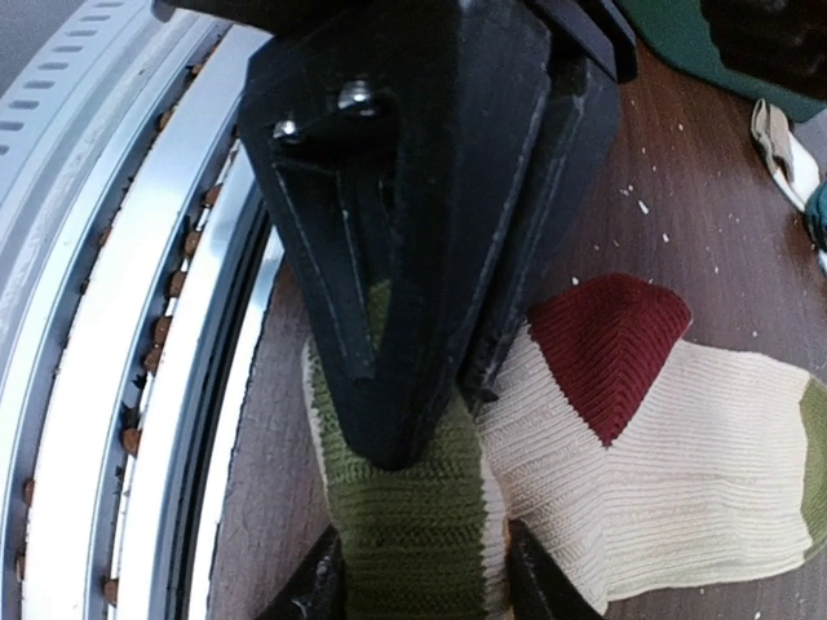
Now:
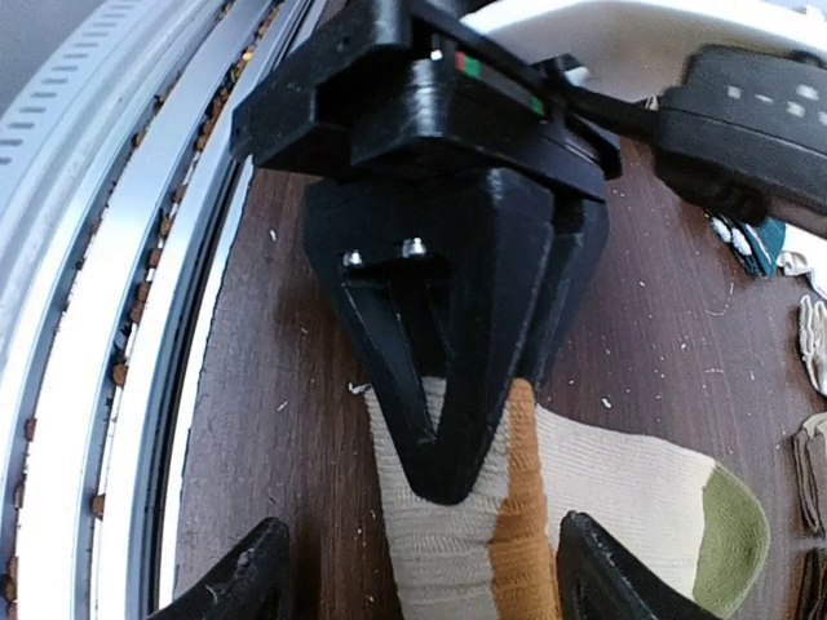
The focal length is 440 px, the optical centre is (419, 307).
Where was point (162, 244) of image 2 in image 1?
[186, 266]
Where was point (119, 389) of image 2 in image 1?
[132, 457]
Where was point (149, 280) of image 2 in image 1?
[169, 315]
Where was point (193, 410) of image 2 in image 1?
[223, 500]
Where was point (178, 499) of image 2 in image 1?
[206, 603]
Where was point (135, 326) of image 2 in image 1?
[150, 376]
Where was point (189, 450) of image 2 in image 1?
[218, 548]
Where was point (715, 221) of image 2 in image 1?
[821, 254]
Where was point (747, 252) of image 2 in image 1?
out of view
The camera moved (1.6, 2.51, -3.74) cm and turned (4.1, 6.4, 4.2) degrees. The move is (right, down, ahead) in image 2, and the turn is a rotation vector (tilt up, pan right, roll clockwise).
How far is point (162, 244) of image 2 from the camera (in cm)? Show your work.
Match in image 1: (186, 266)
Lens distortion: too large to triangulate
Depth by eye: about 14.6 cm
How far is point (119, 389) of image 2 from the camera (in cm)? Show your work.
Match in image 1: (132, 457)
Lens distortion: too large to triangulate
Depth by eye: about 11.6 cm
